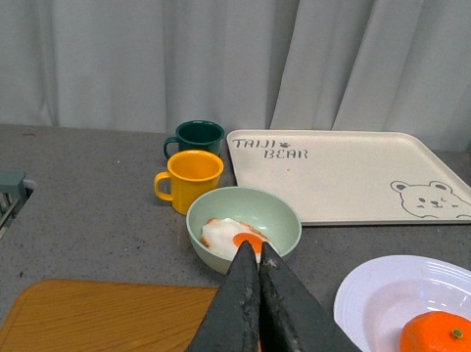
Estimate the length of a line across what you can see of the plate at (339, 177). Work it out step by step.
Physical size ≈ 37.9 cm
Opposite edges: (236, 177), (458, 177)
Size in pixels = 458 - 236 = 222 px
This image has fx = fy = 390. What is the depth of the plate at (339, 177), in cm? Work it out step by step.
Depth = focal length · physical size / size in pixels = 390 · 37.9 / 222 = 66.6 cm
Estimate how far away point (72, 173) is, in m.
0.622
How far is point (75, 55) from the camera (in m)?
0.668
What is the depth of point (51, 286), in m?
0.416
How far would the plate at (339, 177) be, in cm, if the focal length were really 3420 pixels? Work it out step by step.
Depth = focal length · physical size / size in pixels = 3420 · 37.9 / 222 = 583.9 cm
